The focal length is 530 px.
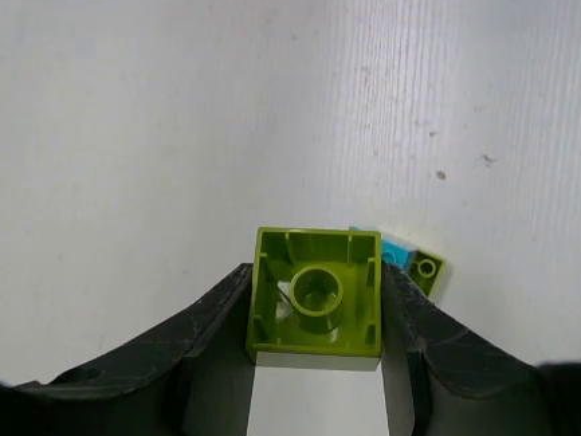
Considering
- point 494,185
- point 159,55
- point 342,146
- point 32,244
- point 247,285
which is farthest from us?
point 32,244

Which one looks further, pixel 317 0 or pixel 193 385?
pixel 317 0

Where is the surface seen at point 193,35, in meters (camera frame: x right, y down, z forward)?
(-0.063, -0.121, 0.353)

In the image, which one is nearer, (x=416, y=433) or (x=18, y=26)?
(x=416, y=433)

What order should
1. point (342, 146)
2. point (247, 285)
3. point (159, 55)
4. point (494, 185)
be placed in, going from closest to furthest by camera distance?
point (247, 285)
point (494, 185)
point (342, 146)
point (159, 55)

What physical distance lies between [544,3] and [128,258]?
30.2 centimetres

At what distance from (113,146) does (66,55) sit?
3.12 inches

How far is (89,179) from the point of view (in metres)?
0.378

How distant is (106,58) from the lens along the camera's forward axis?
1.236 ft

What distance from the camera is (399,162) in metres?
0.304

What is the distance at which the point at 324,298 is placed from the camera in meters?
0.140

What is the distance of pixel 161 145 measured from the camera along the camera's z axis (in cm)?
35.9

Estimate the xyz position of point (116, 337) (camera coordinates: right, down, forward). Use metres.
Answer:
(-0.117, 0.081, 0.366)

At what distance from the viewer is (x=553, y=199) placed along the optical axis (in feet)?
0.898

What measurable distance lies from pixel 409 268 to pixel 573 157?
0.108m

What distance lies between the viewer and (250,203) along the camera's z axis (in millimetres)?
335

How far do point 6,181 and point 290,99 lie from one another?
0.744 feet

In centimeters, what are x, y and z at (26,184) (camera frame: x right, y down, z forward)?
(-19.1, -2.4, 39.7)

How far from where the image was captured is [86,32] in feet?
1.258

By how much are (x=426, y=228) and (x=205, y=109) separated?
0.162m

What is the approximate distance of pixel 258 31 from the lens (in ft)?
1.107

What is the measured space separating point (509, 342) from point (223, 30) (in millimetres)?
260

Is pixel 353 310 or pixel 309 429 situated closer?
pixel 353 310
